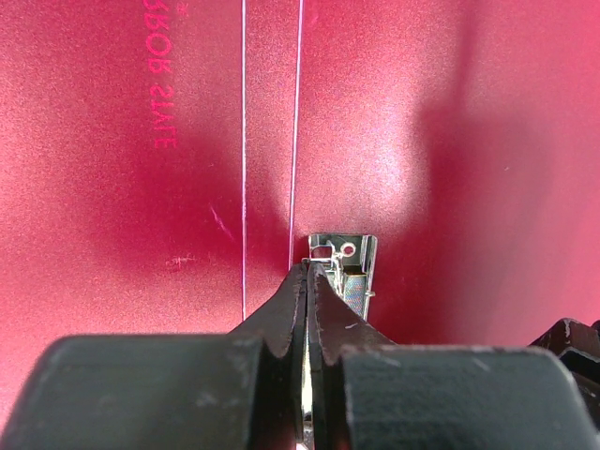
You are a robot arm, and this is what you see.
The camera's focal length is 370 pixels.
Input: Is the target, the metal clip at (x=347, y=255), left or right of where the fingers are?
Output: For the metal clip at (x=347, y=255), it's right.
